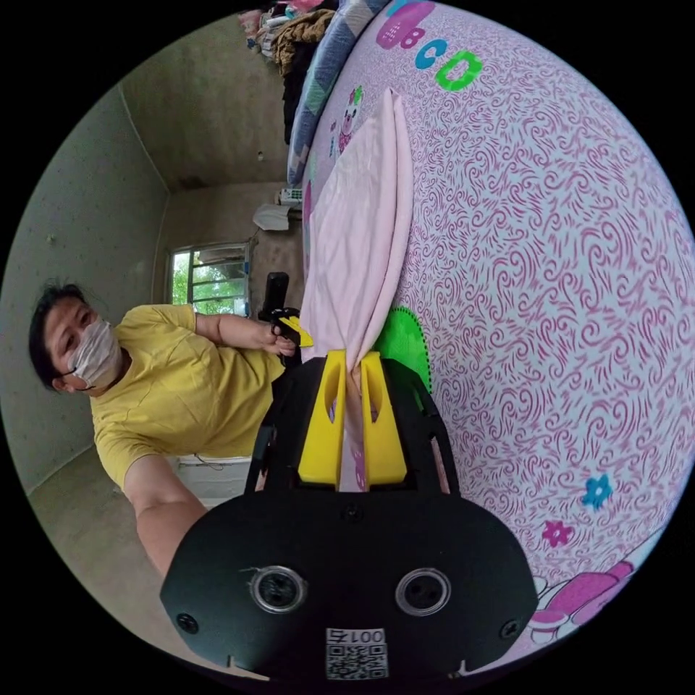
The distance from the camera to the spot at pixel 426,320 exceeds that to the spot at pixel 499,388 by 1.7 inches.
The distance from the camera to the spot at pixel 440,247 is 3.8 inches.
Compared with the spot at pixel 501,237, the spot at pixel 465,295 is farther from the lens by 1.0 inches.
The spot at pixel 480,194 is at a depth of 2.5 inches.
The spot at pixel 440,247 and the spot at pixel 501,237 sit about 1.5 inches from each other.
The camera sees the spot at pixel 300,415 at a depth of 3.1 inches.
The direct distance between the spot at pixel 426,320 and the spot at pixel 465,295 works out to 1.2 inches.
